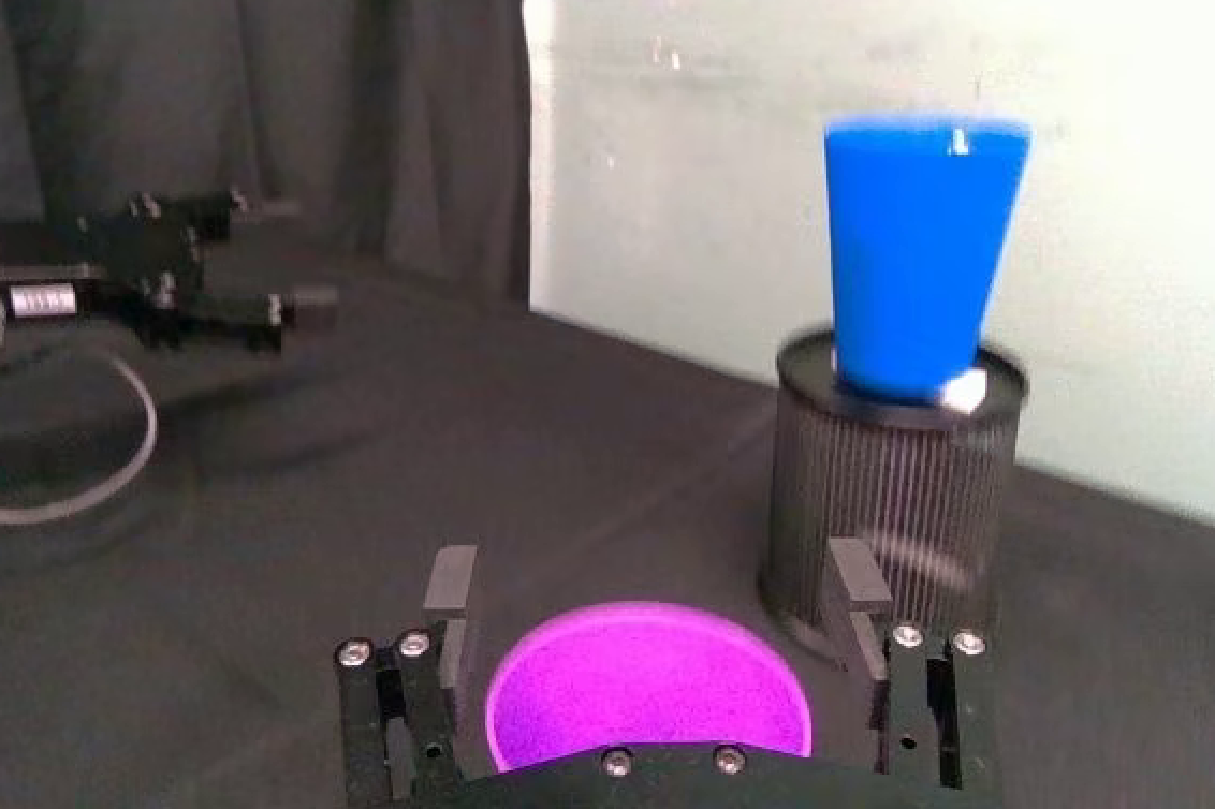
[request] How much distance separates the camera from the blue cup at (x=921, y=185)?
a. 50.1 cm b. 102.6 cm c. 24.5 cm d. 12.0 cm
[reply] c
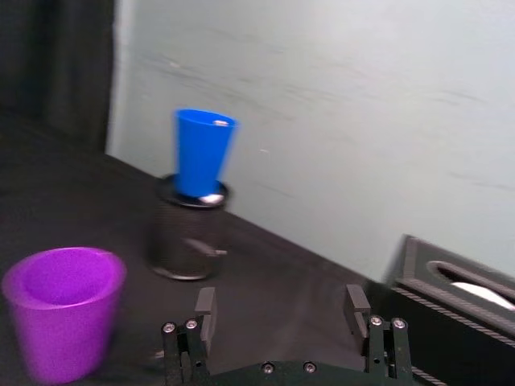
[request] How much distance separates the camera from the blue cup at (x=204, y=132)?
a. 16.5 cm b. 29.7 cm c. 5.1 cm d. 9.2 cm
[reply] b
